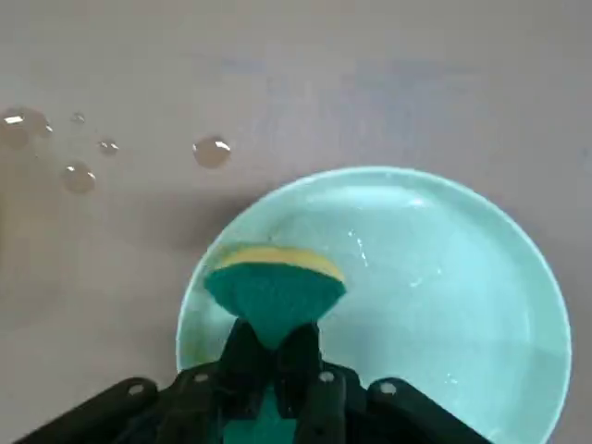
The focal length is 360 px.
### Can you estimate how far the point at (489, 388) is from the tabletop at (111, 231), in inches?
~8.3in

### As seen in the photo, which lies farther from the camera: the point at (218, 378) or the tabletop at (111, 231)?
the tabletop at (111, 231)

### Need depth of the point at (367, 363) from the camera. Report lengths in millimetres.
~184mm

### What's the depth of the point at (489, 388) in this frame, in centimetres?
~17.8cm

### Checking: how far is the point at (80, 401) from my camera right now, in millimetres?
~202mm

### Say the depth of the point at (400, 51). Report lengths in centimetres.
~16.6cm

